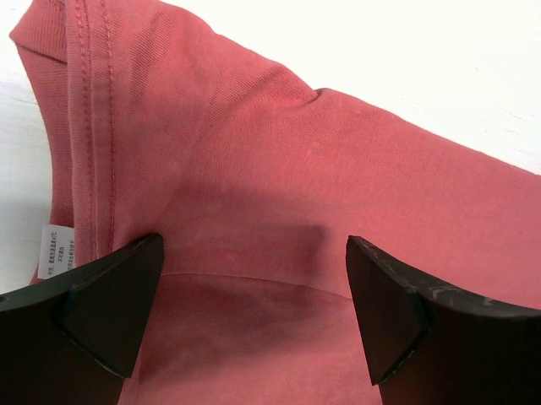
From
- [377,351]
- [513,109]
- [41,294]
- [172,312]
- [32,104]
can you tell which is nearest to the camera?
[41,294]

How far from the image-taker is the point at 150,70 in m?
0.124

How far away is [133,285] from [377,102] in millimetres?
139

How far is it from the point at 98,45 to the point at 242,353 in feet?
0.495

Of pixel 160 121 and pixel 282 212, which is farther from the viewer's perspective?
pixel 282 212

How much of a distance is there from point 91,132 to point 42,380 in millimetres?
84

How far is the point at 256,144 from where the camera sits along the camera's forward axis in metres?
0.149

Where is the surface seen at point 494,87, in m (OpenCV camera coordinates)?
(0.128, -0.066, 0.182)

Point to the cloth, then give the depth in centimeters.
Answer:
(279,169), 15.4 centimeters

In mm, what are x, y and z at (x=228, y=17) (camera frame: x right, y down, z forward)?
(-15, -79, 138)

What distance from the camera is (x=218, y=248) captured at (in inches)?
6.19

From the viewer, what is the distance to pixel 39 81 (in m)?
0.122

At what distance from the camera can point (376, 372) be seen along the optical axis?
0.109 meters

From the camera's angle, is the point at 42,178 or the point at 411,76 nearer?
the point at 42,178

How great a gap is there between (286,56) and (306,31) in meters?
0.014

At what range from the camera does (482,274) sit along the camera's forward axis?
0.220 metres

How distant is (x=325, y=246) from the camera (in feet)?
0.574

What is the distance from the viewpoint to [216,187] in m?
0.147

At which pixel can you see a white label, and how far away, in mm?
(57,251), 131 mm
